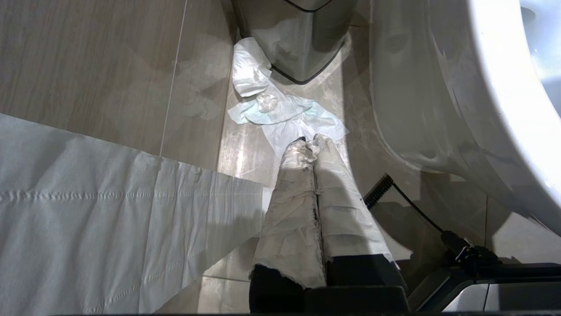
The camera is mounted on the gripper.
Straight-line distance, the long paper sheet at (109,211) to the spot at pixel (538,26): 24.3 inches.
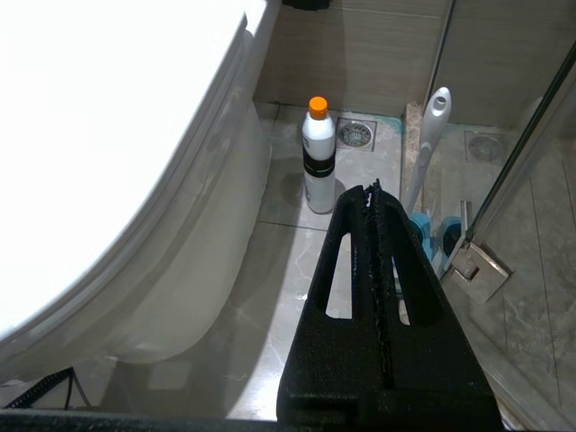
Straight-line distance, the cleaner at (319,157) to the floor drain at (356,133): 12.4 inches.
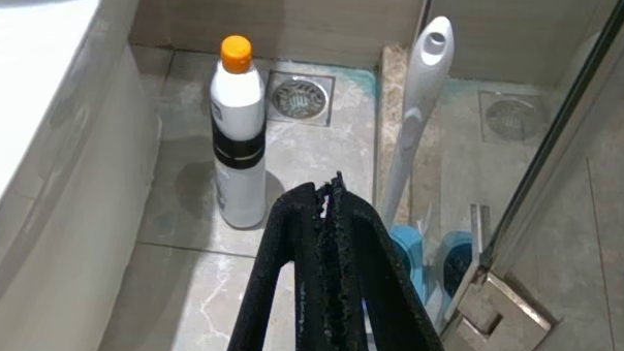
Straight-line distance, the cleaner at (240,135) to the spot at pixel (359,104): 13.3 inches.
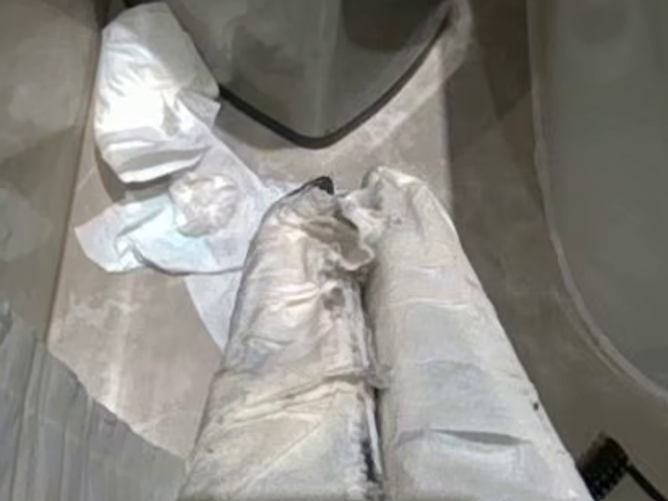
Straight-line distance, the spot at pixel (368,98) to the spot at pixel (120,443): 14.6 inches.
